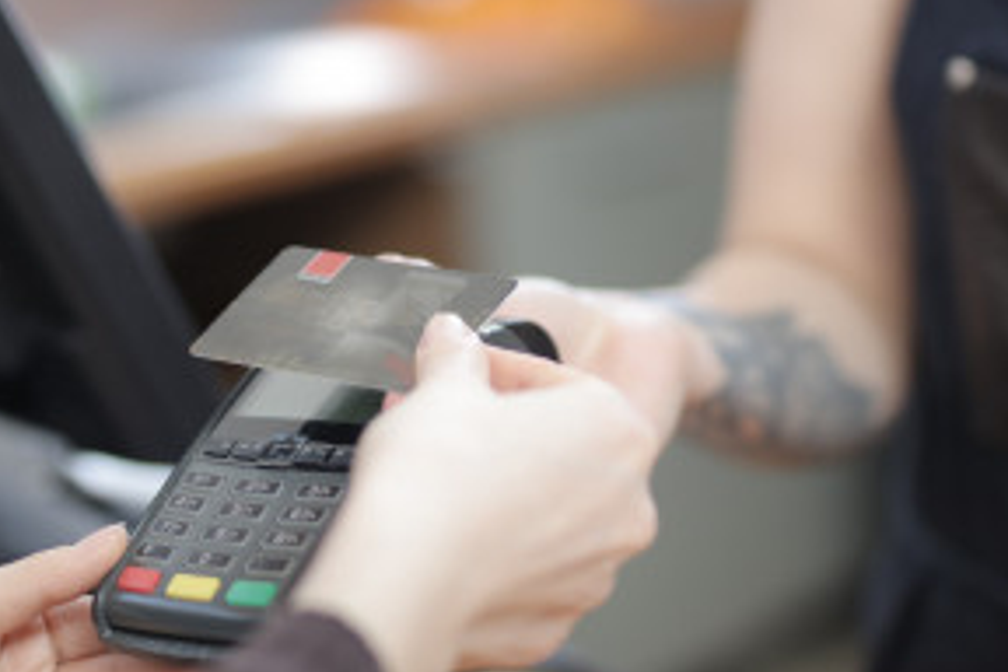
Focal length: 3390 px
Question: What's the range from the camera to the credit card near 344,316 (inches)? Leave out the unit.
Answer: 38.7

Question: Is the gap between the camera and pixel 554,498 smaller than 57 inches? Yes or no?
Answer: yes

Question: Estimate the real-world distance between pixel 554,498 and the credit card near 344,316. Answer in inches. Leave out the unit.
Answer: 3.6

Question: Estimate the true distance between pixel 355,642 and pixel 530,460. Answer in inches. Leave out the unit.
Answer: 3.2

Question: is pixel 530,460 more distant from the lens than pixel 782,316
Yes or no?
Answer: no

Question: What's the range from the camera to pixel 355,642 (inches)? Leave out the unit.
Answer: 34.6

